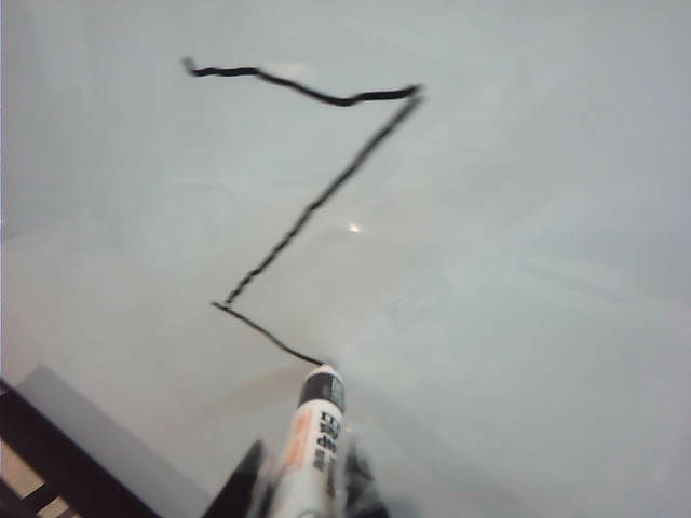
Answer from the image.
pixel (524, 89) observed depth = 5 inches.
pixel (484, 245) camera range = 6 inches.
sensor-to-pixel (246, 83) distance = 7 inches.
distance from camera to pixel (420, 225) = 6 inches.
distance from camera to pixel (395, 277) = 6 inches.
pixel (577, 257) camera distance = 5 inches.
